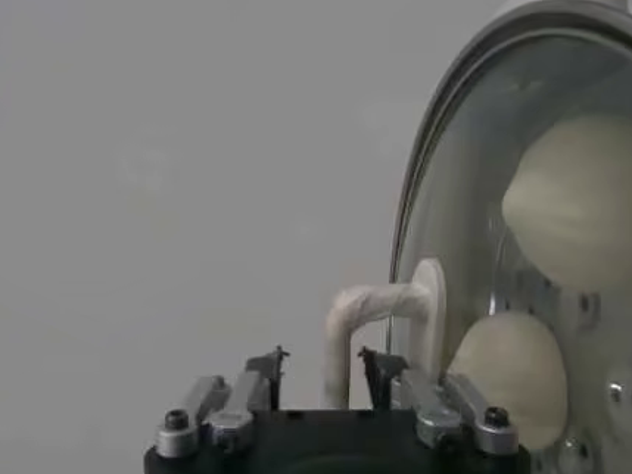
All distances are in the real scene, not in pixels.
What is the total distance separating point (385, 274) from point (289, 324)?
12.9 cm

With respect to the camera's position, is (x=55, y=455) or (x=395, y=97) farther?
(x=395, y=97)

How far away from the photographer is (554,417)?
260 millimetres

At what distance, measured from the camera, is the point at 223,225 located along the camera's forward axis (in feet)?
1.832

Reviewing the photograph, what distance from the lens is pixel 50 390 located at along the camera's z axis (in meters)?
0.506

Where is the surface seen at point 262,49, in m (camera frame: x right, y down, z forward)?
(-0.063, -0.221, 0.580)

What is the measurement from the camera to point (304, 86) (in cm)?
58.4

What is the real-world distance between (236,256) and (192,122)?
163 mm

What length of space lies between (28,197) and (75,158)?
6.7 cm

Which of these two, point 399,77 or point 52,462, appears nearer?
point 52,462

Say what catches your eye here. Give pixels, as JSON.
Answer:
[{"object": "clear glass lid", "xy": [472, 200]}, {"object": "white arched handle", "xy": [339, 331]}]

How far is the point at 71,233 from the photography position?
52.6 centimetres

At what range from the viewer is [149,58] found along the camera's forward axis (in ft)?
1.839

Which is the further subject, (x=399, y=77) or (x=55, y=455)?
(x=399, y=77)

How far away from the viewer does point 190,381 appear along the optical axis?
1.755ft

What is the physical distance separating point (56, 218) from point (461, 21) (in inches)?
20.96

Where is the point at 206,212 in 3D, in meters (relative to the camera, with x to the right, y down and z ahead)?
(-0.126, -0.028, 0.557)

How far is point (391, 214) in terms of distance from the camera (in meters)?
0.588
